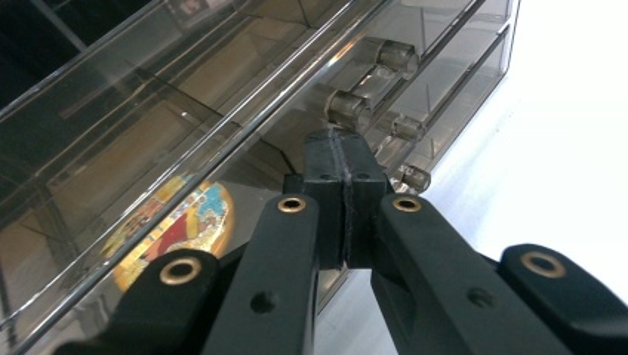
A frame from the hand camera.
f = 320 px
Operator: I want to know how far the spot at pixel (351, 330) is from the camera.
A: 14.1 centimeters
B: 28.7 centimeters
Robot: A
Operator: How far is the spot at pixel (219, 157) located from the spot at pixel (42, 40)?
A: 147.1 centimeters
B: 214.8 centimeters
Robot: A
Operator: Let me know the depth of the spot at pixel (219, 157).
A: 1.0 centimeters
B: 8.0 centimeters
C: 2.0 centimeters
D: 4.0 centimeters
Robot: B
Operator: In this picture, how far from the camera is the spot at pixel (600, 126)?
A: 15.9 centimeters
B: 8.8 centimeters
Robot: A
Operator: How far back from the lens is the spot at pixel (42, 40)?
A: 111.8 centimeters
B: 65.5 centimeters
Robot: A
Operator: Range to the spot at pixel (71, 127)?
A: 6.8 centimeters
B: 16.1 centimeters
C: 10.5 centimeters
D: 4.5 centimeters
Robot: B
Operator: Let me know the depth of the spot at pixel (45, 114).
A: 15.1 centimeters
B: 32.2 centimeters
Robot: A
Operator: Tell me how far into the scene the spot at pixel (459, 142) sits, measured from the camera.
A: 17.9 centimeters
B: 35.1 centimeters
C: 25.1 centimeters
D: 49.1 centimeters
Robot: A
